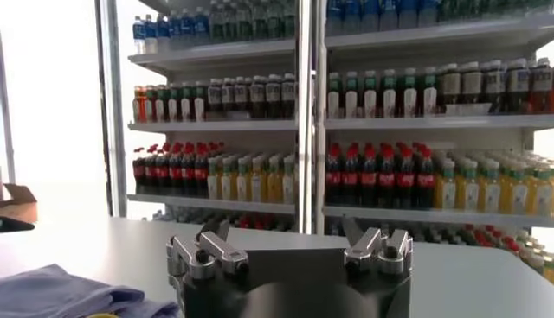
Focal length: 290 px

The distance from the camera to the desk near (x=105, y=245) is 64.5cm.
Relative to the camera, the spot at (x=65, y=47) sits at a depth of 231.3cm.
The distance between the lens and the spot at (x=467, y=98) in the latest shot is 106.0cm.
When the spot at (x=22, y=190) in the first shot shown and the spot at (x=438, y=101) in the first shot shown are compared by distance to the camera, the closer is the spot at (x=438, y=101) in the first shot shown.
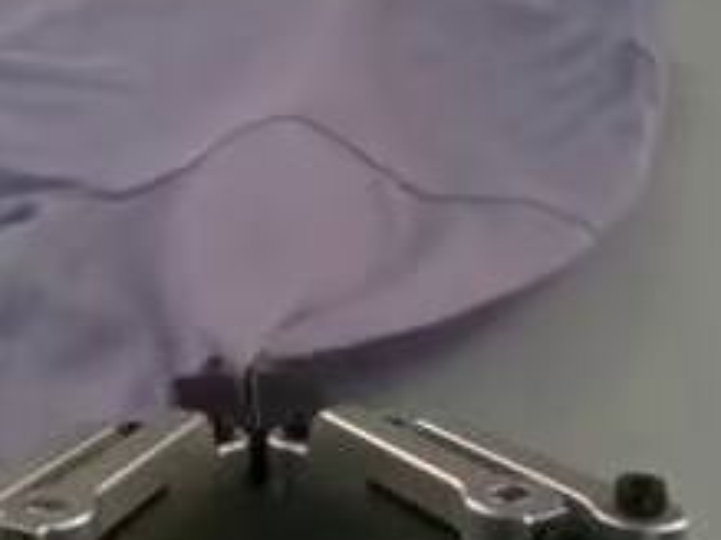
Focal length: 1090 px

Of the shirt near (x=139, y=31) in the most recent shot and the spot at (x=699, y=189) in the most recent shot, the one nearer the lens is the spot at (x=699, y=189) in the most recent shot.
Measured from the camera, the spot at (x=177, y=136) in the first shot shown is 175.4cm away.
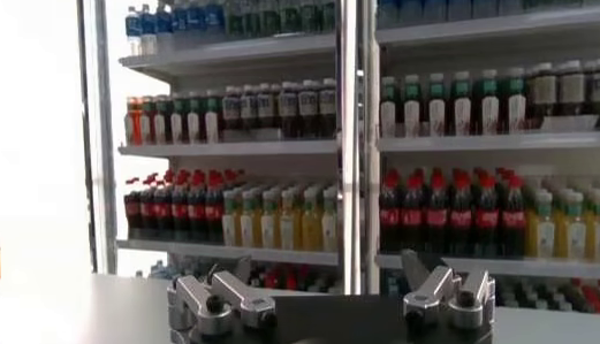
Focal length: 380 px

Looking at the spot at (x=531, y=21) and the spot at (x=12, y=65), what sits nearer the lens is the spot at (x=531, y=21).
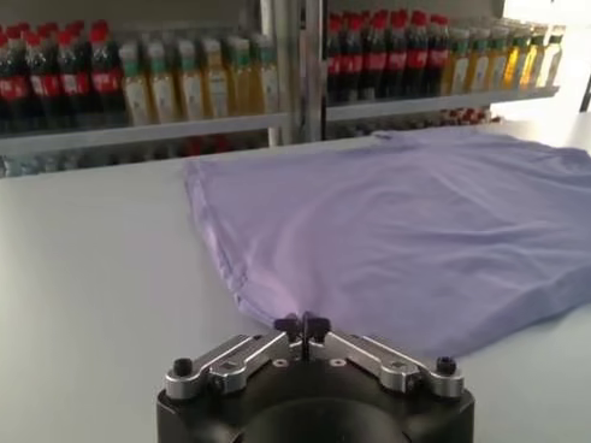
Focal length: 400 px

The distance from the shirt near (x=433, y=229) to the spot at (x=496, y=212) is 8.9cm.
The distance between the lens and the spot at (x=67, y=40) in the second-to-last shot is 238.5cm.
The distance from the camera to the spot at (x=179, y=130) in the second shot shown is 40.3cm.
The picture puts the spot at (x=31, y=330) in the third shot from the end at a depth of 31.2cm.
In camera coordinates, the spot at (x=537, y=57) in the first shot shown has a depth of 125.9cm.
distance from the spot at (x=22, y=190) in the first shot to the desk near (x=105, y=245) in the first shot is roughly 263.4cm
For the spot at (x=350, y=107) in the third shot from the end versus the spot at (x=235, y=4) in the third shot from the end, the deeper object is the spot at (x=235, y=4) in the third shot from the end.
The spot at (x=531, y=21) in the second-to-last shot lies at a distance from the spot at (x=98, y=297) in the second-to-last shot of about 124.3cm.
